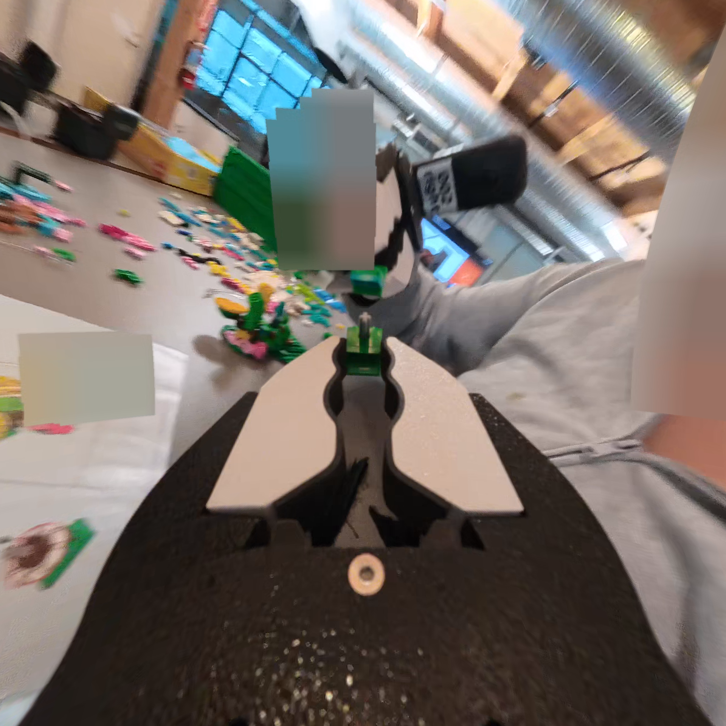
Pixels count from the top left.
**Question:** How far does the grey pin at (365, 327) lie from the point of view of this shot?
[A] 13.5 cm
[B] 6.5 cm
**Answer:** A

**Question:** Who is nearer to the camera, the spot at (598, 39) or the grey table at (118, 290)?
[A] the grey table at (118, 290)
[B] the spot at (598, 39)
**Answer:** A

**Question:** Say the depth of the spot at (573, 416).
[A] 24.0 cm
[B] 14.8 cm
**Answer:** A

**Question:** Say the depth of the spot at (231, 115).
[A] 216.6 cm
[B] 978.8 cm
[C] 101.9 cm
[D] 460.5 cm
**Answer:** D

